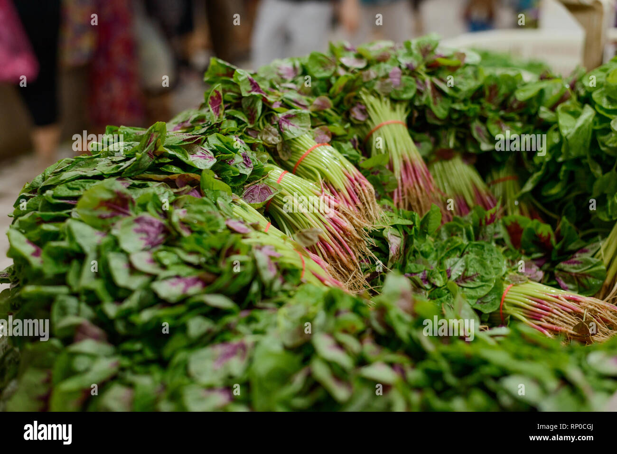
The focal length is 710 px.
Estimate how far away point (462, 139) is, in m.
0.803
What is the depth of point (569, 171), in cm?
76.1
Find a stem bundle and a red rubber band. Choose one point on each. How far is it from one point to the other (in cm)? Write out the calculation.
Stem bundle: pixel (401, 156), depth ≈ 75.5 cm
Red rubber band: pixel (384, 125), depth ≈ 75.9 cm
Difference across the image ≈ 3.8 cm
Depth difference = 75.9 - 75.5 = 0.4 cm
Total distance = √(difference across the image² + depth difference²) = √(3.8² + 0.4²) = 3.8 cm
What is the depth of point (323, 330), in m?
0.522
